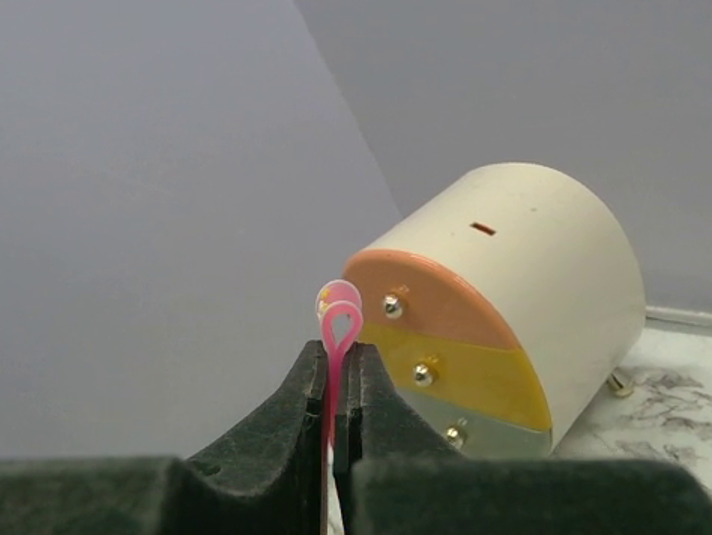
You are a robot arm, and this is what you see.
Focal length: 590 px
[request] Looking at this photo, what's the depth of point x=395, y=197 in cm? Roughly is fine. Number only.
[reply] 93
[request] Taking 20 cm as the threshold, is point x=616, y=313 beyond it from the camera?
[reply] Yes
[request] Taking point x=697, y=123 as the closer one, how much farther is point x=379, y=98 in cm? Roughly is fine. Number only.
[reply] 29
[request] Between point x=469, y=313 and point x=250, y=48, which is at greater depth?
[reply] point x=250, y=48
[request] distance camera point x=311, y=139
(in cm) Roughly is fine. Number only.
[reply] 85
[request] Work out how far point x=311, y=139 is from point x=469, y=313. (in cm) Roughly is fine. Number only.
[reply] 48
